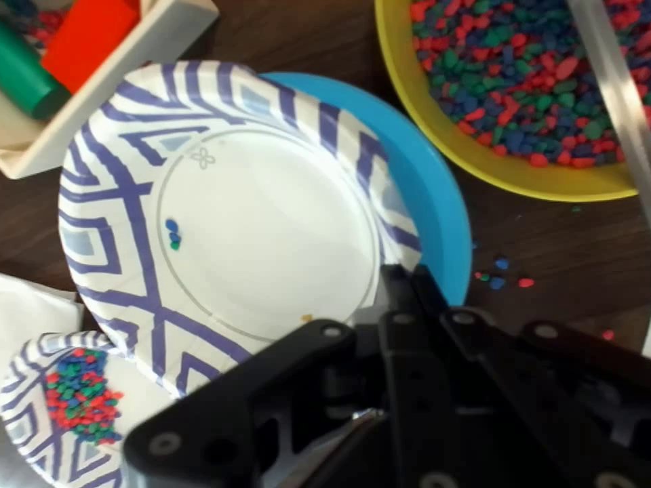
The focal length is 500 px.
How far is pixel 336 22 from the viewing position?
10.64 inches

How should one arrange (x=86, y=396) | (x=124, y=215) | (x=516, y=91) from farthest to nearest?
1. (x=86, y=396)
2. (x=516, y=91)
3. (x=124, y=215)

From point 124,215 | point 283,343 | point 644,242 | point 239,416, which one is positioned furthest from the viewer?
point 644,242

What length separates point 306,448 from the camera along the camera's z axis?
114 mm

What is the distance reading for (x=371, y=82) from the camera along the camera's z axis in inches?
10.95

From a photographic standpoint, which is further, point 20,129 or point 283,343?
point 20,129

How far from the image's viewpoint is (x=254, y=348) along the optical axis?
22.4cm

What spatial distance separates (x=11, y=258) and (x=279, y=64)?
0.24 meters

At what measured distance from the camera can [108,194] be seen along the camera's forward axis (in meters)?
0.20

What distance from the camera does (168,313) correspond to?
8.69 inches

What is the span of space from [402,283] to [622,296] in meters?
0.21

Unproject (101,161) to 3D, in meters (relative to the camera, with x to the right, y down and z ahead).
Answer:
(-0.085, -0.031, 0.187)

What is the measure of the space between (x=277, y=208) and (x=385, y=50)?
0.265 ft

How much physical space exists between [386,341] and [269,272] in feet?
0.38

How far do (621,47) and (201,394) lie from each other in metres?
0.24

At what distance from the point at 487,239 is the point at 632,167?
0.10 metres

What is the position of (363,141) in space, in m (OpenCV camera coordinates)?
(0.012, -0.033, 0.162)

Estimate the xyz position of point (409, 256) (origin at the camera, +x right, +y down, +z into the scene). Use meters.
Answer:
(0.027, 0.004, 0.163)

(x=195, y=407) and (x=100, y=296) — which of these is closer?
(x=195, y=407)

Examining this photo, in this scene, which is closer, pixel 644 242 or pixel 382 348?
pixel 382 348

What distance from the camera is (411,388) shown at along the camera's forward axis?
0.309ft

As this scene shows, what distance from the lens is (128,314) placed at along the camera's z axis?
21.4 cm

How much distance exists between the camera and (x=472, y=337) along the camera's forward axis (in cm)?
12.1
